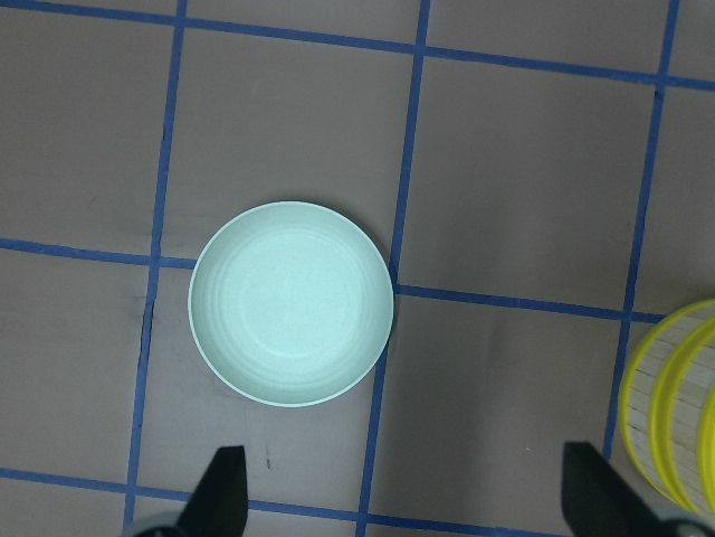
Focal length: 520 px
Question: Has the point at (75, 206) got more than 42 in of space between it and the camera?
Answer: No

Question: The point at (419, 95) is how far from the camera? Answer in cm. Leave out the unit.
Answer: 52.7

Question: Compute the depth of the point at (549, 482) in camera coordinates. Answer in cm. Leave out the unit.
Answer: 53.9

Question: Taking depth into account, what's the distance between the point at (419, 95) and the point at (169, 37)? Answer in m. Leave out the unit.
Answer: 0.262

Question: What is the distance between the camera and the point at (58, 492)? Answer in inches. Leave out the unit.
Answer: 21.4

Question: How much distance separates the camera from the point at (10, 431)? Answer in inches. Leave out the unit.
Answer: 21.3

